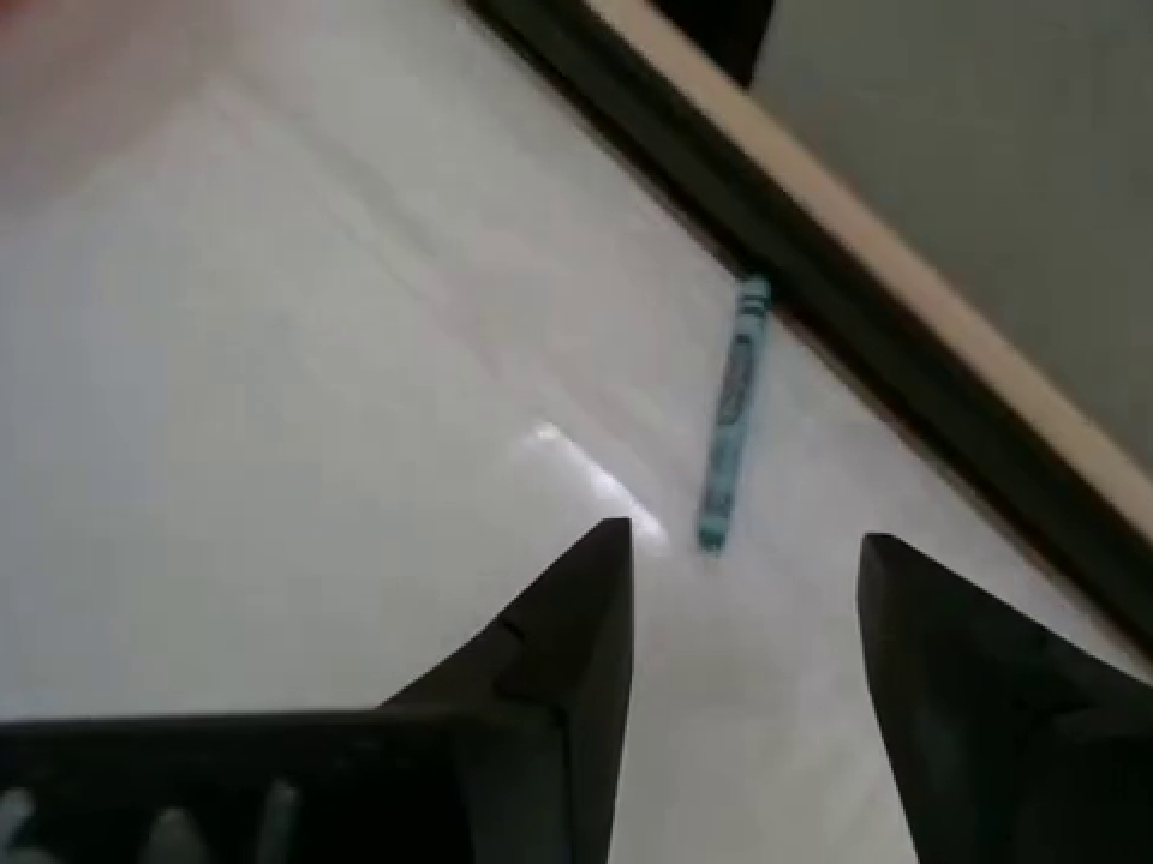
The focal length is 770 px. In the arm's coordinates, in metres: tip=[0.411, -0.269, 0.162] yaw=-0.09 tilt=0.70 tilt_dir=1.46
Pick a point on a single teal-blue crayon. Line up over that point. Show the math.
Single teal-blue crayon: pixel (726, 445)
Spot straight below the gripper: (706, 645)
Offset right in the picture ≈ 0.006 m
Offset up in the picture ≈ 0.063 m
Picture right, in the arm's axes = (cos(yaw), sin(yaw)) = (cos(-0.09), sin(-0.09)) = (0.996, -0.090)
Picture up, in the arm's axes = (-sin(yaw), cos(yaw)) = (0.090, 0.996)
Move = offset right · picture right + offset up · picture up = 0.006 · (0.996, -0.090) + 0.063 · (0.090, 0.996) = (0.012, 0.062) m
Goal = tip + move = (0.411, -0.269) + (0.012, 0.062) = (0.423, -0.207) m
Length of the move = √(0.012² + 0.062²) = 0.063 m
Lined up already (within 0.02 m)? 0.063 ≥ 0.02, so no
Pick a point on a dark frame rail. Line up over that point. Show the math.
Dark frame rail: pixel (863, 313)
Spot straight below the gripper: (706, 645)
Offset right in the picture ≈ 0.050 m
Offset up in the picture ≈ 0.103 m
Picture right, in the arm's axes = (cos(yaw), sin(yaw)) = (cos(-0.09), sin(-0.09)) = (0.996, -0.090)
Picture up, in the arm's axes = (-sin(yaw), cos(yaw)) = (0.090, 0.996)
Move = offset right · picture right + offset up · picture up = 0.050 · (0.996, -0.090) + 0.103 · (0.090, 0.996) = (0.059, 0.098) m
Goal = tip + move = (0.411, -0.269) + (0.059, 0.098) = (0.470, -0.171) m
Length of the move = √(0.059² + 0.098²) = 0.114 m
Lined up already (within 0.02 m)? 0.114 ≥ 0.02, so no
